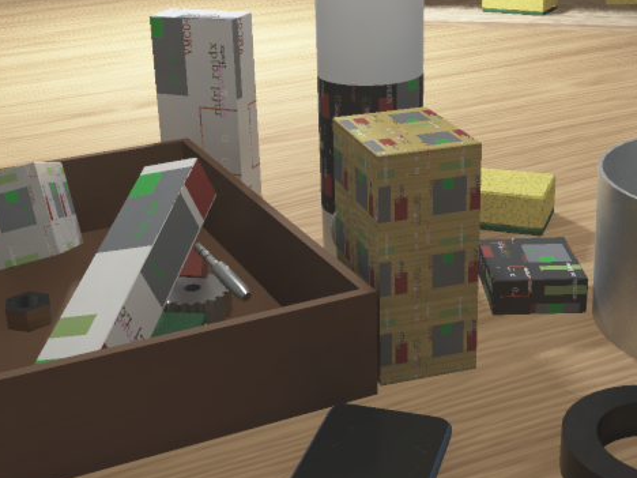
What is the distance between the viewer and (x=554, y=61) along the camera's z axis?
4.986 ft

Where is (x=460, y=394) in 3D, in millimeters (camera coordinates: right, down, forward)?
(93, 101, 685)

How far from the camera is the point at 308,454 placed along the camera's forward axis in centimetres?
61.3

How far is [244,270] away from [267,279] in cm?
5.1

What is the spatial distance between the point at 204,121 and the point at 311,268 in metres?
0.316

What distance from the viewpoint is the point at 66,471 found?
60.8 centimetres

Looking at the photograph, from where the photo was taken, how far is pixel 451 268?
679 millimetres

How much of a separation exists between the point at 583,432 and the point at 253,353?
198mm

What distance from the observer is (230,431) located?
64.8 centimetres

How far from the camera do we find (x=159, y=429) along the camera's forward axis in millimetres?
625

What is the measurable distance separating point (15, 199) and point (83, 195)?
0.553 ft

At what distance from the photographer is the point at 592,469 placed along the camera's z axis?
0.566 metres

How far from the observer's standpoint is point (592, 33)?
66.57 inches

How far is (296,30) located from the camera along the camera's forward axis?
5.907 feet

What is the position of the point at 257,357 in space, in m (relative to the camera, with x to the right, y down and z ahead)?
(-0.037, 0.073, 0.638)

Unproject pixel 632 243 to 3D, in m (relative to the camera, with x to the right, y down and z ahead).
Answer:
(0.208, 0.003, 0.696)
